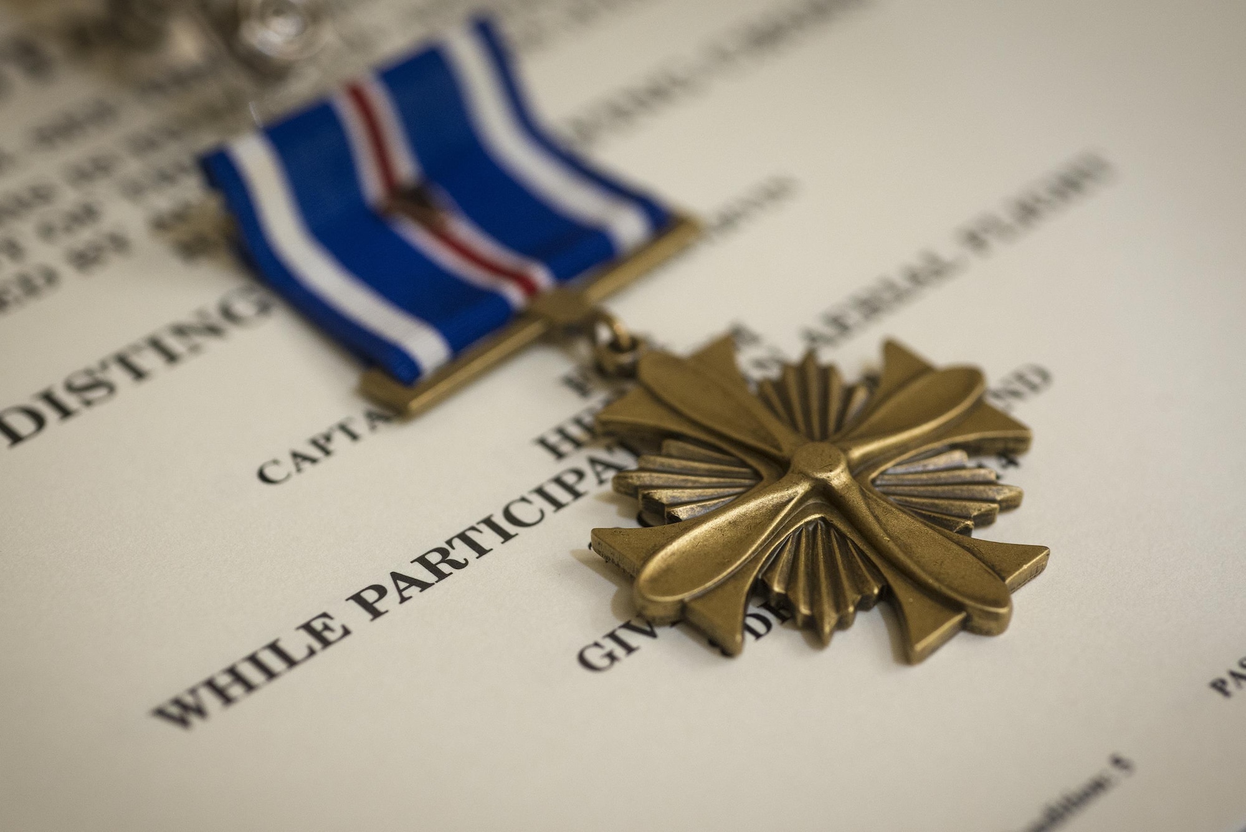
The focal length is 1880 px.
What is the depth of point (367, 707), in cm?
16.1
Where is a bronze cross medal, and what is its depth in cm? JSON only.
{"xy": [816, 498], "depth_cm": 17.0}
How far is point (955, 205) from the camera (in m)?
0.208
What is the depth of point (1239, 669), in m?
0.162
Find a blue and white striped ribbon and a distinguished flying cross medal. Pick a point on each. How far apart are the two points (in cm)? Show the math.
Blue and white striped ribbon: pixel (471, 192), depth ≈ 20.7 cm
Distinguished flying cross medal: pixel (538, 257), depth ≈ 19.7 cm
Difference in the image plane ≈ 1.1 cm
Depth difference = 20.7 - 19.7 = 1.0 cm
Distance = sqrt(difference in the image plane^2 + depth difference^2) = sqrt(1.1^2 + 1.0^2) = 1.5 cm
